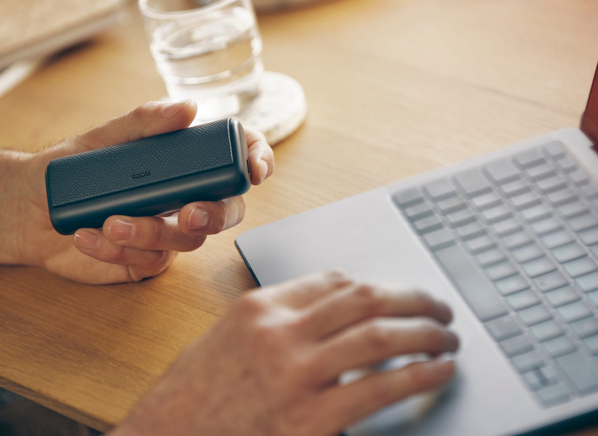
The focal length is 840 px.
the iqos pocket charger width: 0.045 m
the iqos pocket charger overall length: 0.120 m
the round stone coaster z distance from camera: 0.660 m
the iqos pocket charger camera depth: 0.496 m
